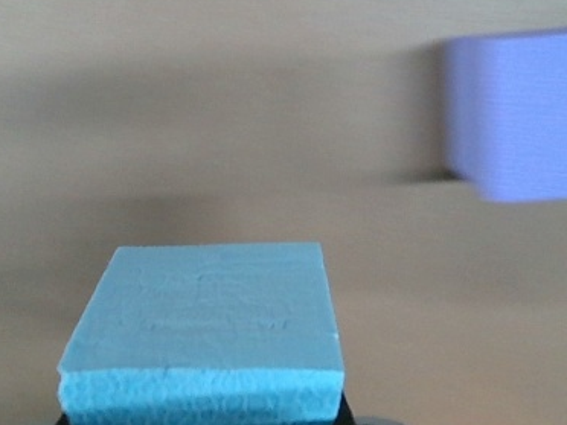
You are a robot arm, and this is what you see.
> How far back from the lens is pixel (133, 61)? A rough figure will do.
27 centimeters
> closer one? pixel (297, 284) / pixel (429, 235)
pixel (297, 284)
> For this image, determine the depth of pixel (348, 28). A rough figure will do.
26 centimeters
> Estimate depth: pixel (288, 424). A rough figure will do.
12 centimeters
